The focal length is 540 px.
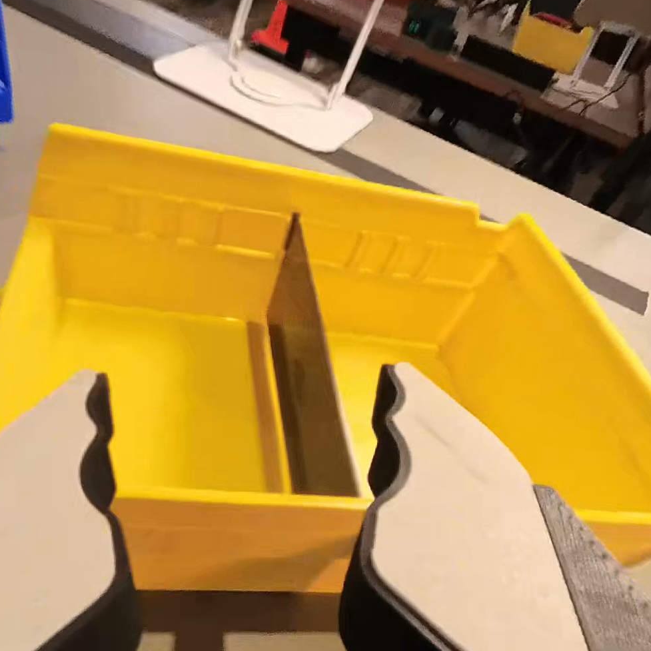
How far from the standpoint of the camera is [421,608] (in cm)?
6.7

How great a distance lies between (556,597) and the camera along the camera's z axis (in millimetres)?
71

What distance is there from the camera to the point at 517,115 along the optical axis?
1.743m

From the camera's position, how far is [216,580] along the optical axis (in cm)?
20.3

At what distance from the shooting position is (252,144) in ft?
1.841

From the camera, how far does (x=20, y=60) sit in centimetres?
54.0

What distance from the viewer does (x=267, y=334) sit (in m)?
0.351

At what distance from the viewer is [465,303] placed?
378 millimetres
